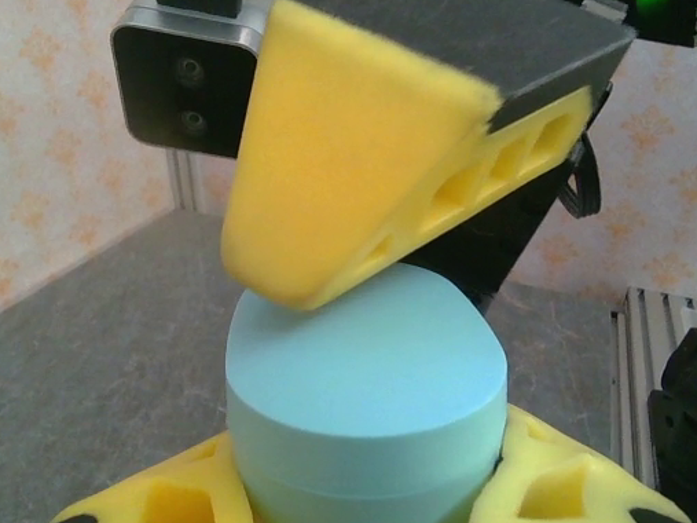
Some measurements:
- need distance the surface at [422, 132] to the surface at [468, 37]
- 1.5 cm
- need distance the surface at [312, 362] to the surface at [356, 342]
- 0.7 cm
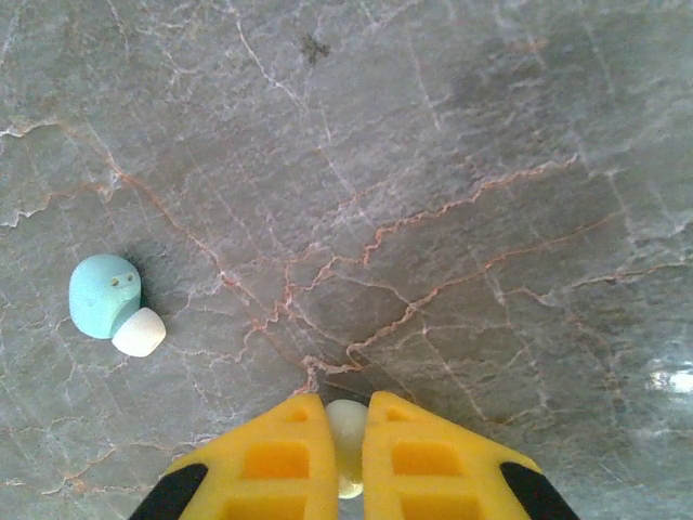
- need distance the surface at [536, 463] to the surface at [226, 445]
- 6.1 cm
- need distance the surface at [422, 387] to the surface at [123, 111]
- 9.0 cm
